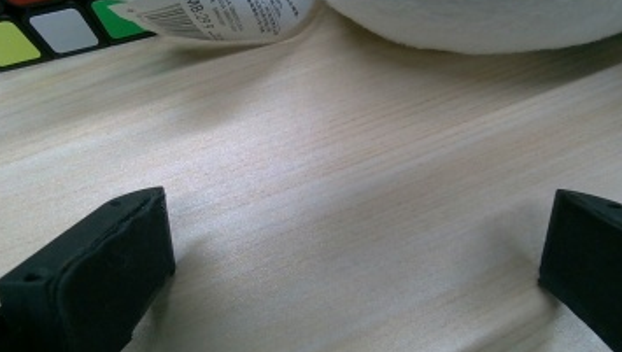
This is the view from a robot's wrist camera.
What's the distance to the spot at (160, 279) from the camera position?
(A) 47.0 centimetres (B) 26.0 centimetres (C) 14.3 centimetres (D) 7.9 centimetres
(D) 7.9 centimetres
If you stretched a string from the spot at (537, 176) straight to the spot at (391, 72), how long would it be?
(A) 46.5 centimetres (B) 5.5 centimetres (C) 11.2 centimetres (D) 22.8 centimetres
(B) 5.5 centimetres
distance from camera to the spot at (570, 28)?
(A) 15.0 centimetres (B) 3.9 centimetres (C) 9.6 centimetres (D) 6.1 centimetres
(C) 9.6 centimetres
